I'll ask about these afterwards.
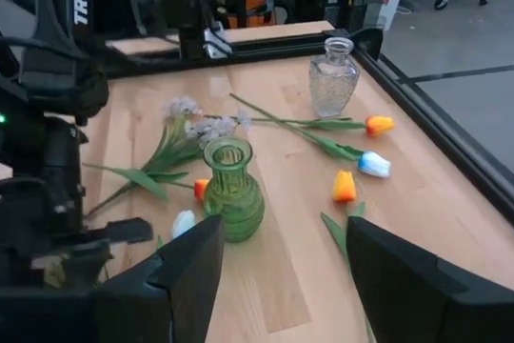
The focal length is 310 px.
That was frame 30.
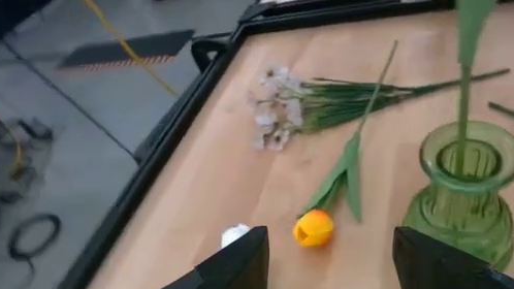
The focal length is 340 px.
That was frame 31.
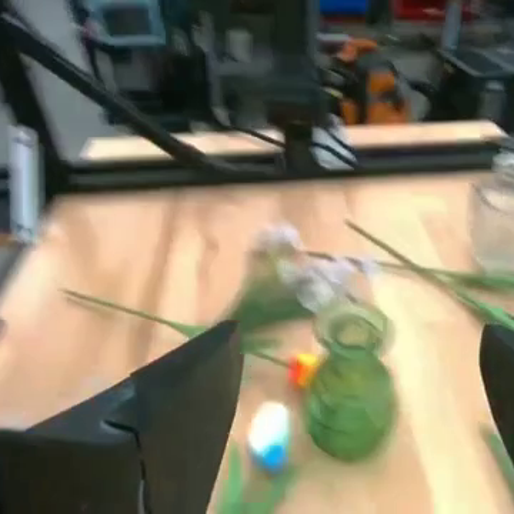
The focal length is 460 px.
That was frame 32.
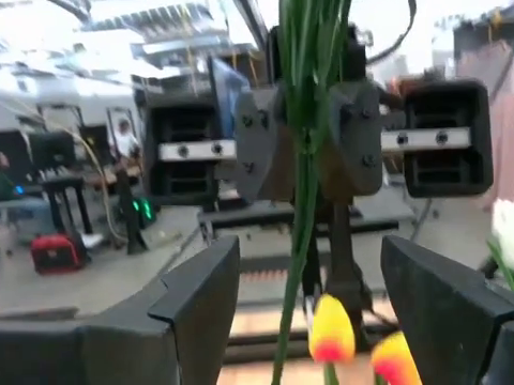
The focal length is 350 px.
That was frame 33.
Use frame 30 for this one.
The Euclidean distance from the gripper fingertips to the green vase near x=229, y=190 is 8.7 inches.
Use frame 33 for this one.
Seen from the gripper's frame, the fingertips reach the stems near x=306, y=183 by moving 0.0 inches left, 0.5 inches up and 1.4 inches forward.
